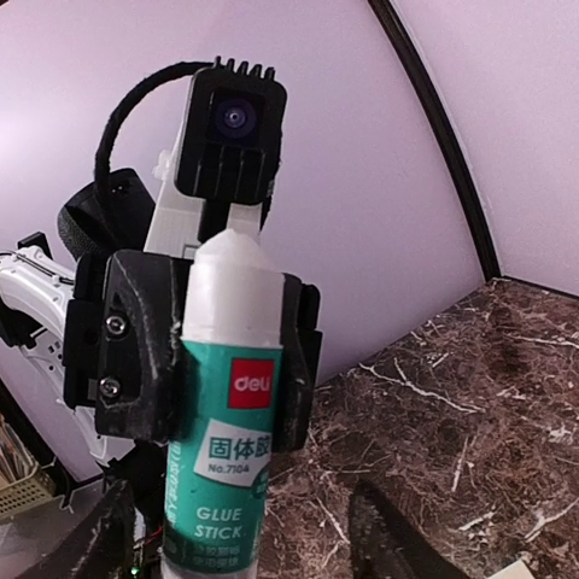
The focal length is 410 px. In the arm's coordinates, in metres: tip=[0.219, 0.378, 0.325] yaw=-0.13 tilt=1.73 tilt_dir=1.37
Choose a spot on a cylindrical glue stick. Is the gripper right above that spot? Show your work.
Cylindrical glue stick: at (232, 325)
Where the gripper would land: (242, 500)
Offset right in the picture ≈ 0.018 m (measured parallel to the ground, though from here the point appears left of the landing spot)
Offset up in the picture ≈ -0.001 m
Picture right, in the arm's axes = (cos(yaw), sin(yaw)) = (cos(-0.13), sin(-0.13)) = (0.992, -0.130)
Picture up, in the arm's axes = (-sin(yaw), cos(yaw)) = (0.130, 0.992)
Move = offset right × picture right + offset up × picture up = 0.018 × (0.992, -0.130) + (-0.001) × (0.130, 0.992) = (0.018, -0.003) m
New position = tip + move = (0.219, 0.378) + (0.018, -0.003) = (0.237, 0.375) m
Distance to move = √(0.018² + (-0.003)²) = 0.018 m
Lined up (within 0.02 m)? 0.018 < 0.02, so yes
